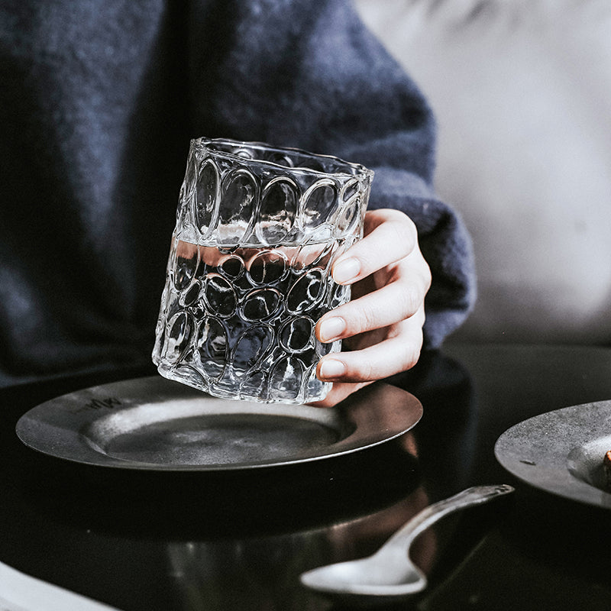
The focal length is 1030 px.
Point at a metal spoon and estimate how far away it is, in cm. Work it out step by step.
Position in the image: (394, 554)
Edge pixels: (328, 594), (505, 484)
Size in the image = √((505 − 328)² + (594 − 484)²) = 208 px
Physical size ≈ 6.8 cm
Depth = focal length × physical size ÷ size in the image = 1030 × 6.8 ÷ 208 = 33.7 cm
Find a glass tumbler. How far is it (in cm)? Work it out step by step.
Position in the image: (256, 269)
Edge pixels: (226, 397), (286, 150)
Size in the image = √((286 − 226)² + (397 − 150)²) = 254 px
Physical size ≈ 10.9 cm
Depth = focal length × physical size ÷ size in the image = 1030 × 10.9 ÷ 254 = 44.2 cm
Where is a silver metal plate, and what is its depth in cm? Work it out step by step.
Position in the image: (208, 428)
Edge pixels: (16, 428), (419, 418)
Size in the image = √((419 − 16)² + (428 − 418)²) = 403 px
Physical size ≈ 18.4 cm
Depth = focal length × physical size ÷ size in the image = 1030 × 18.4 ÷ 403 = 47.0 cm
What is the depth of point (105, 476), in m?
0.428
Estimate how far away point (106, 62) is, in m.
0.710
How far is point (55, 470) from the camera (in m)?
0.437
